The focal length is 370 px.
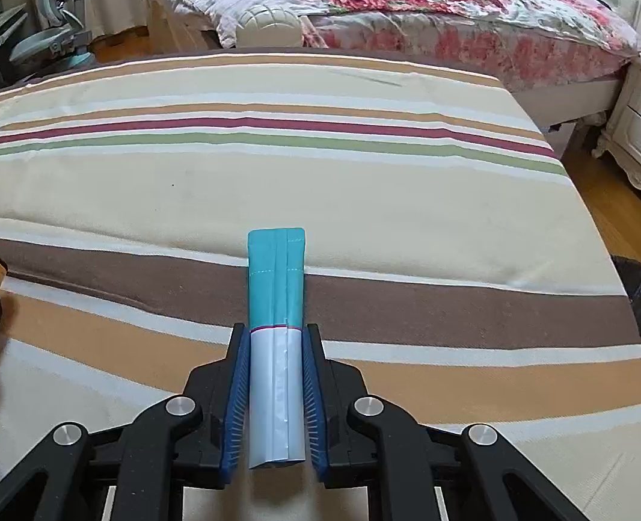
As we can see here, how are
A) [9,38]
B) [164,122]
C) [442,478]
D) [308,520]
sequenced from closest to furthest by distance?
1. [442,478]
2. [308,520]
3. [164,122]
4. [9,38]

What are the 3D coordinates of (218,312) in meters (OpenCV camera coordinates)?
(-0.041, 0.021, 0.145)

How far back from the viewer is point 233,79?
274 mm

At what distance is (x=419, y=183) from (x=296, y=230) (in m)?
0.086

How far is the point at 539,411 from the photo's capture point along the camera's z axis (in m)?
0.120

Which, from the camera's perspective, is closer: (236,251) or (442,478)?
(442,478)

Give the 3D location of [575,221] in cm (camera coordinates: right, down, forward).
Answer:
(15.6, -2.1, 18.6)

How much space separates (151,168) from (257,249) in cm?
10.9

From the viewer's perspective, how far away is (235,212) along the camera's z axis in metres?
0.180

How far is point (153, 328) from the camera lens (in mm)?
138

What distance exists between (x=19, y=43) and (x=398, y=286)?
2.538 meters

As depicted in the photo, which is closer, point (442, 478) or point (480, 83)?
point (442, 478)

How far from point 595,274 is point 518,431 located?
0.340ft

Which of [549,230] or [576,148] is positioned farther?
[576,148]

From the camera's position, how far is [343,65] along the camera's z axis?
292mm

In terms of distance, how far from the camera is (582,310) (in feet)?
0.487

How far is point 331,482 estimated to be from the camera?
0.067 meters

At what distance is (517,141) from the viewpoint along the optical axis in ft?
0.761

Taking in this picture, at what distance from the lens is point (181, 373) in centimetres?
12.8

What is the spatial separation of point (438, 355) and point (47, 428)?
0.157 m

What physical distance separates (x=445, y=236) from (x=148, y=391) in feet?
0.486

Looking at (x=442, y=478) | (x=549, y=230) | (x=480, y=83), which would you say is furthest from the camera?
(x=480, y=83)

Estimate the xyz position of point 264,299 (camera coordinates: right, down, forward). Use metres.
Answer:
(-0.019, 0.014, 0.128)
